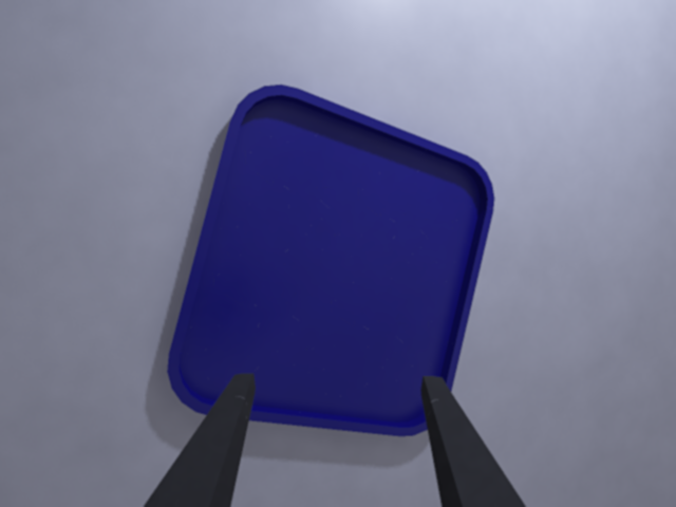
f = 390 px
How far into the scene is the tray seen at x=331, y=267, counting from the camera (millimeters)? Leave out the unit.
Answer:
318
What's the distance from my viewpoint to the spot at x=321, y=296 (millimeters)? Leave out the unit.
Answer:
316
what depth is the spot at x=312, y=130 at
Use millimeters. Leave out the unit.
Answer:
308
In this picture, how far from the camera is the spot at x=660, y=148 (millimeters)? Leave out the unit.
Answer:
440
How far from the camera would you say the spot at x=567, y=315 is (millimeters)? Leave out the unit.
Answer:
406
